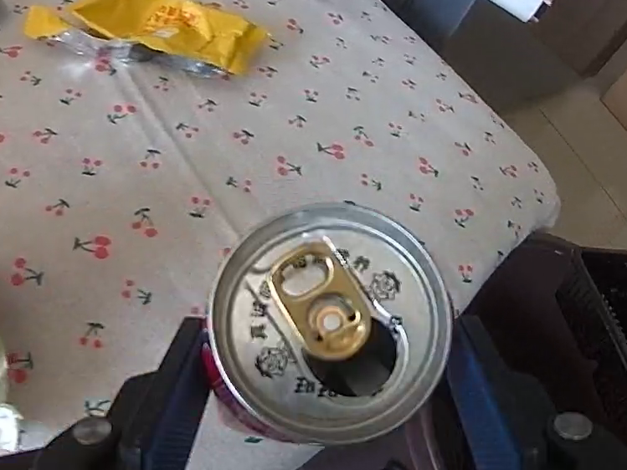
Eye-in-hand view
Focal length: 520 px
Prompt: Which half of the frame is the better place to drop a tool that must not touch the yellow wrapper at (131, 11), left or right?
Response: right

Prompt: After a top-bottom mirror of this image, would the yellow wrapper sit in the left or right half?
Response: left

